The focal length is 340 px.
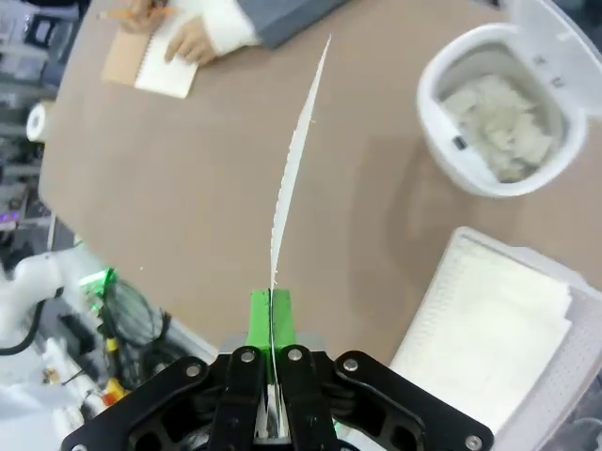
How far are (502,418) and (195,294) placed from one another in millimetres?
486

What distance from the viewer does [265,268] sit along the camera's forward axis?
46.2cm

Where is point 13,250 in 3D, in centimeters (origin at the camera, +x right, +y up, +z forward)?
(-263.1, -15.2, 232.3)

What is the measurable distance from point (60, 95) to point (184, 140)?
1.608 feet

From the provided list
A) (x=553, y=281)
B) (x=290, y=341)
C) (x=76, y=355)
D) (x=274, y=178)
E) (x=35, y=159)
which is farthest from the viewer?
(x=35, y=159)

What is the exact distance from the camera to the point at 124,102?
0.55 meters

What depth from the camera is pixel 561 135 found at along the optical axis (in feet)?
0.78

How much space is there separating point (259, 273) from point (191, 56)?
12.72 inches

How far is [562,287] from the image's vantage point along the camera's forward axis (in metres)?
0.31

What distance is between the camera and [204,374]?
0.10 m

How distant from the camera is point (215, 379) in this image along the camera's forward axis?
99mm

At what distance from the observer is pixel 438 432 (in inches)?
2.80

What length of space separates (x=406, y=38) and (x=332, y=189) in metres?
0.21

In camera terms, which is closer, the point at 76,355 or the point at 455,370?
the point at 455,370

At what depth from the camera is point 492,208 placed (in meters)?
0.34

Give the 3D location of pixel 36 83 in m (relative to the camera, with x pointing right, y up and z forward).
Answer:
(-1.843, 1.046, 1.683)

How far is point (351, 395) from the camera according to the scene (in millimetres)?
96

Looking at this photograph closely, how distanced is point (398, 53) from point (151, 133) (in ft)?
1.34

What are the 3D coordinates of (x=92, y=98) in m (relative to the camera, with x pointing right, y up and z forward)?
(-0.446, 0.289, 0.594)

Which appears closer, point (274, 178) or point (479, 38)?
point (479, 38)

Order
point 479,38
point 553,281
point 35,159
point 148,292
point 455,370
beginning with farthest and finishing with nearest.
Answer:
point 35,159 → point 148,292 → point 455,370 → point 553,281 → point 479,38

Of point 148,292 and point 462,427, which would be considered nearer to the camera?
point 462,427

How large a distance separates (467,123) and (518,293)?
200 mm
